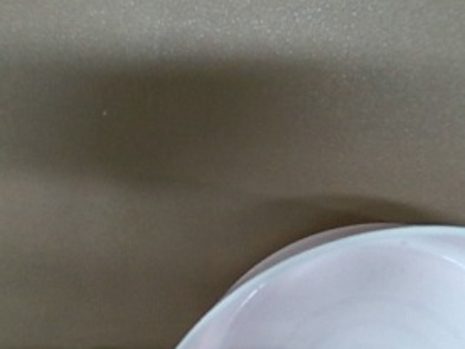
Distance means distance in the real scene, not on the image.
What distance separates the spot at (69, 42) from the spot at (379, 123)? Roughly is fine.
~8 cm
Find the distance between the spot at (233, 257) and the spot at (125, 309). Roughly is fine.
~3 cm
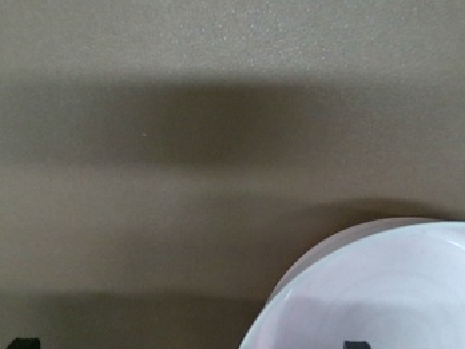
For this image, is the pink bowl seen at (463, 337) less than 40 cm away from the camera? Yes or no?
yes
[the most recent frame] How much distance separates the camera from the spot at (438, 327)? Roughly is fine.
~19 cm
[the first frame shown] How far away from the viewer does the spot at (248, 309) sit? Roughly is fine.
~17 cm
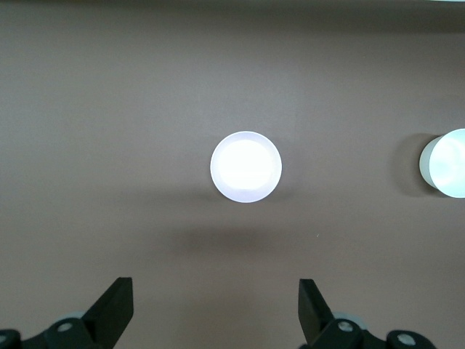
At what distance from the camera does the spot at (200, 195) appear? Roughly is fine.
~52 cm
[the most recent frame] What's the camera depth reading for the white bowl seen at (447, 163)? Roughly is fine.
~50 cm
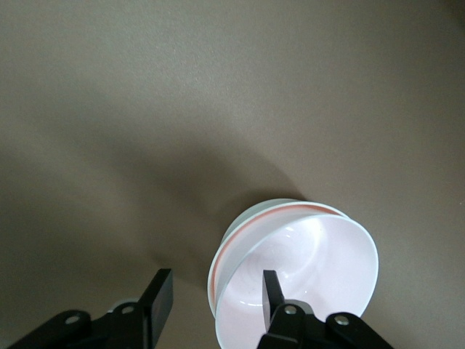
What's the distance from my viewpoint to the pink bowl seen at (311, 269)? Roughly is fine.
~23 cm
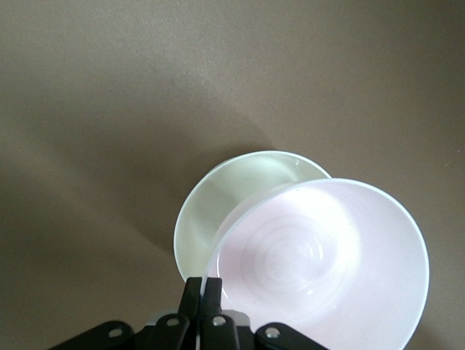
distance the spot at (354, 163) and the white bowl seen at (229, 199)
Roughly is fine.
~11 cm
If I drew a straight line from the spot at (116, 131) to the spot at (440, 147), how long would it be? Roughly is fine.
~26 cm
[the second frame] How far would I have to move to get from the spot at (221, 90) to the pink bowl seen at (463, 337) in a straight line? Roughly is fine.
~12 cm
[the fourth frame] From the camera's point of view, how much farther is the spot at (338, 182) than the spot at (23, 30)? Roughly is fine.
~5 cm
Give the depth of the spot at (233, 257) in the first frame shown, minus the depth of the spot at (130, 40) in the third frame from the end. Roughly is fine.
-32 cm
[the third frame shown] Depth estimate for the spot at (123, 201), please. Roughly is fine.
~52 cm
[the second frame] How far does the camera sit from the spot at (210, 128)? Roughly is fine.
~18 cm
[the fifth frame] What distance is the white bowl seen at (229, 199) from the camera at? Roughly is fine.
~24 cm
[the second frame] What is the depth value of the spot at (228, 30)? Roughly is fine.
~17 cm
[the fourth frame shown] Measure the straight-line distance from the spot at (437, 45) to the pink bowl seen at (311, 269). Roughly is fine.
~20 cm
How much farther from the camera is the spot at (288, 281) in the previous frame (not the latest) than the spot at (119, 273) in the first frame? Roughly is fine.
5 cm
